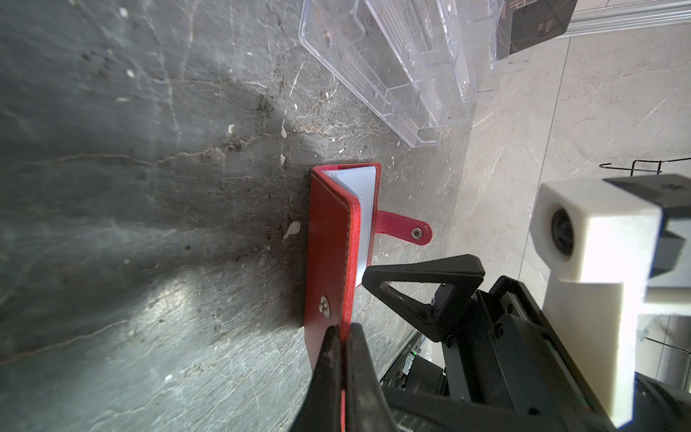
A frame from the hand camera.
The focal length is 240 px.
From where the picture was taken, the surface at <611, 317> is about 90 mm away.
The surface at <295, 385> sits 171 mm from the camera.
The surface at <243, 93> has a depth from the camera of 101 mm.
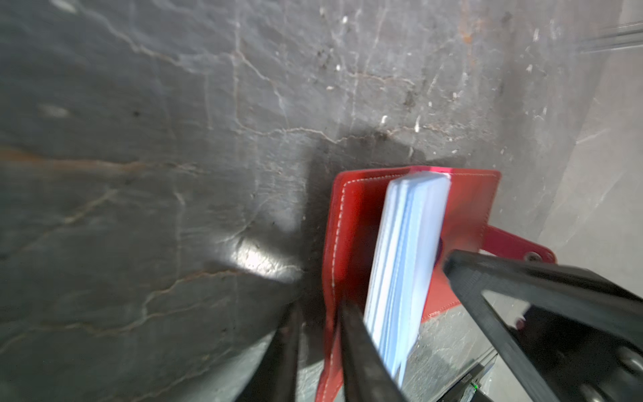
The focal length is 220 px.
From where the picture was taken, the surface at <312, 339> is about 112 mm away.
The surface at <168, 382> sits 73 mm from the camera.
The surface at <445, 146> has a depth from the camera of 146 mm.
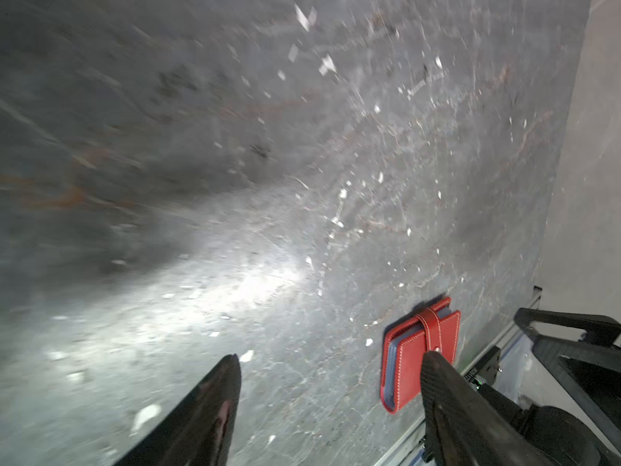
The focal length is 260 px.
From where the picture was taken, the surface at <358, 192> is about 184 mm away.
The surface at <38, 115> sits 97 mm from the camera.
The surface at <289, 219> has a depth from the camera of 159 mm.
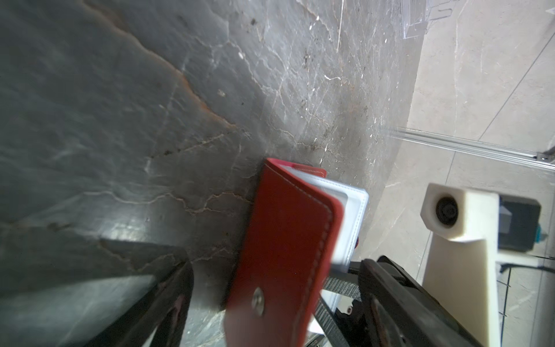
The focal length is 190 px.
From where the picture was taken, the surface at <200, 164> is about 88 mm away.
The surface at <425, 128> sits 774 mm from the camera.
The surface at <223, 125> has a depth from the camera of 92 mm.
